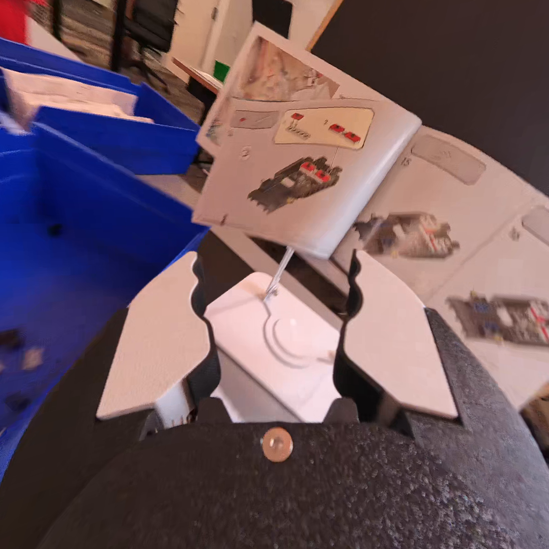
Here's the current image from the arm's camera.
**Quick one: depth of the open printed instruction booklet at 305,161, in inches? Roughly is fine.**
8 inches

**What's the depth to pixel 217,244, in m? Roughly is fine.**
0.44 metres

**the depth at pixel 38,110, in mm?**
294 millimetres

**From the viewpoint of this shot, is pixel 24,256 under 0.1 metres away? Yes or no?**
no

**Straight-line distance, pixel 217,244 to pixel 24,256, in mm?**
241 millimetres

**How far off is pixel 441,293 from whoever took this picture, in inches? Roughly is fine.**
8 inches

